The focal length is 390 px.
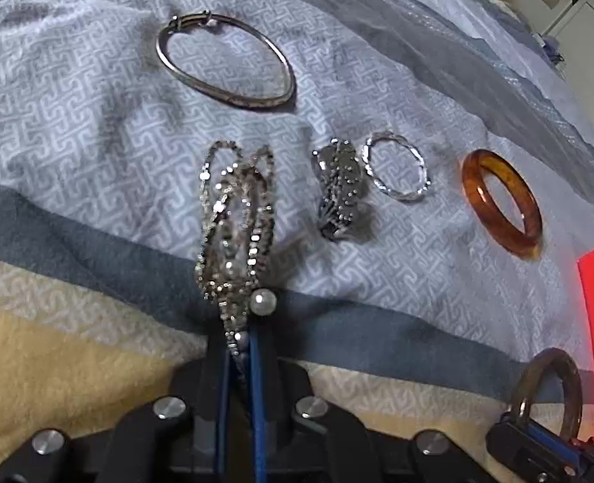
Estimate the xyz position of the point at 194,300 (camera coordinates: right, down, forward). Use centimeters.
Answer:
(-2.9, 1.7, 10.6)

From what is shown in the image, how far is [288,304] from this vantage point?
119 mm

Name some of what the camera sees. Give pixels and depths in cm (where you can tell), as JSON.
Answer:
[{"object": "patterned bedspread", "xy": [24, 87], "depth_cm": 10.5}, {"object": "brown bangle", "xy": [571, 386]}, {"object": "silver oval bangle", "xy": [207, 89]}, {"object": "rhinestone bracelet", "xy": [339, 196]}, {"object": "amber bangle", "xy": [495, 213]}, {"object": "twisted silver ring", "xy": [406, 196]}]

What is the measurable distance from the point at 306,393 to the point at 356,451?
0.079ft

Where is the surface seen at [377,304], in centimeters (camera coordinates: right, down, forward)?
(2.9, 2.2, 13.8)

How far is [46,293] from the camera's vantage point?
0.283 ft

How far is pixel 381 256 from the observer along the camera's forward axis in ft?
0.50

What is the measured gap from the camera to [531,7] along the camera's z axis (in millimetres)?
1461

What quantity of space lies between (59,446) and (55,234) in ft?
0.20

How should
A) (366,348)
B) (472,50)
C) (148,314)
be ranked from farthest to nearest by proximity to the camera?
1. (472,50)
2. (366,348)
3. (148,314)

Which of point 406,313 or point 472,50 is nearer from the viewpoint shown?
point 406,313

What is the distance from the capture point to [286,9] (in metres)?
0.20

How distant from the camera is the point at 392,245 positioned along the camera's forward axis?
0.523 ft

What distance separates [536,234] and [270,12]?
0.21 meters

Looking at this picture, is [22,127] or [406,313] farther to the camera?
[406,313]

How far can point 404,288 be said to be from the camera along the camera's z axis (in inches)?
5.87

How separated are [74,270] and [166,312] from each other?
28 mm

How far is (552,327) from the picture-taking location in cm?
20.1
